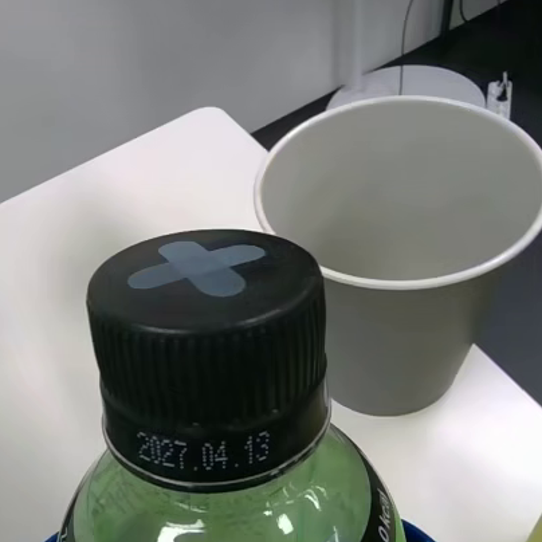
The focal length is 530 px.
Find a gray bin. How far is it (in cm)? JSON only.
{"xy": [417, 301], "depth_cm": 34.0}
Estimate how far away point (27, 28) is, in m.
1.435
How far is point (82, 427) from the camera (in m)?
0.580
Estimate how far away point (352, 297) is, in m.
0.352
